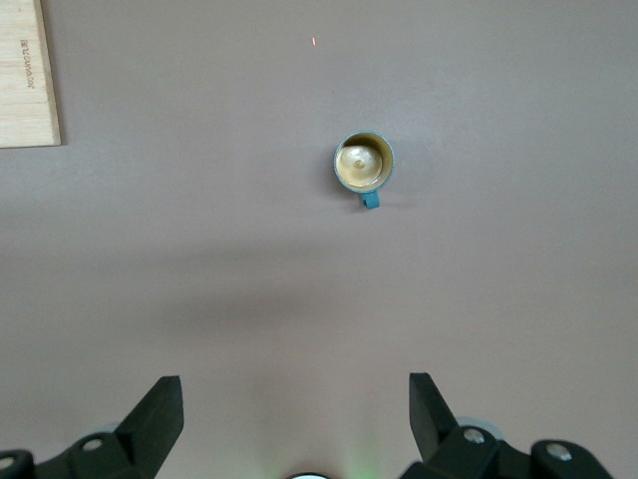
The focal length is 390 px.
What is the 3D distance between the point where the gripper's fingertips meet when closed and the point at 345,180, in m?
0.458

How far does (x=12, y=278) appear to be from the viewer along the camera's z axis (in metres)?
0.657

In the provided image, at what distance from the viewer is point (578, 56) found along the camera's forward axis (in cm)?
57.9

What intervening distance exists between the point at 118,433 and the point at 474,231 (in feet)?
1.973

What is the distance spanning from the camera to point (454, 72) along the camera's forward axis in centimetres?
58.7

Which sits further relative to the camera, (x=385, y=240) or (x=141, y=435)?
(x=385, y=240)

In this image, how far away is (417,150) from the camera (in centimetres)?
60.7

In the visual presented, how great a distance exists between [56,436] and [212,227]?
1.629ft

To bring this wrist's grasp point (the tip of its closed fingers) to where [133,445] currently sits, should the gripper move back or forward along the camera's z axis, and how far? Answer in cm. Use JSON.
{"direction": "back", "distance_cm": 5.0}

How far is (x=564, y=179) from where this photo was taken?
0.608 m

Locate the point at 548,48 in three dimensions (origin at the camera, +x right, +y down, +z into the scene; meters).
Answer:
(0.344, -0.291, 0.578)

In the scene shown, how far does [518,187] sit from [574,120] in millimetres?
130

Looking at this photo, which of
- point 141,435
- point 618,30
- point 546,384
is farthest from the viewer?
point 546,384

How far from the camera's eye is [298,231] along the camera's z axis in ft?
2.073

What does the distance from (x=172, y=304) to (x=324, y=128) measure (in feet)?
1.275

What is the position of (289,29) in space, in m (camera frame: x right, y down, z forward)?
(-0.048, -0.322, 0.583)

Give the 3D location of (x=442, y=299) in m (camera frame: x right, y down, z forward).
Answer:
(0.202, 0.098, 0.644)

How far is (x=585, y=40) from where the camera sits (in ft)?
1.887

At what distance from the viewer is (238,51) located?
58.9 centimetres

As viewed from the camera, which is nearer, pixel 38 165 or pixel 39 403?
pixel 38 165

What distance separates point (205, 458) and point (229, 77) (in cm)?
66.5

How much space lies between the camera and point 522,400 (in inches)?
26.33

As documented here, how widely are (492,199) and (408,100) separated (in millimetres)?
207

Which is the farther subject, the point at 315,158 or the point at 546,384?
the point at 546,384

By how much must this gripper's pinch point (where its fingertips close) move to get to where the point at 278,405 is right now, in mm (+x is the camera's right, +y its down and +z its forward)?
(-65, 232, 518)

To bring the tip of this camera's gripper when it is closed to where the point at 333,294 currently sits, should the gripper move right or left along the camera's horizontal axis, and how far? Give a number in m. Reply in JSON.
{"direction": "right", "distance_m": 0.031}

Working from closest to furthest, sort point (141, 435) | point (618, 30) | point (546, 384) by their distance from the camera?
point (141, 435) < point (618, 30) < point (546, 384)
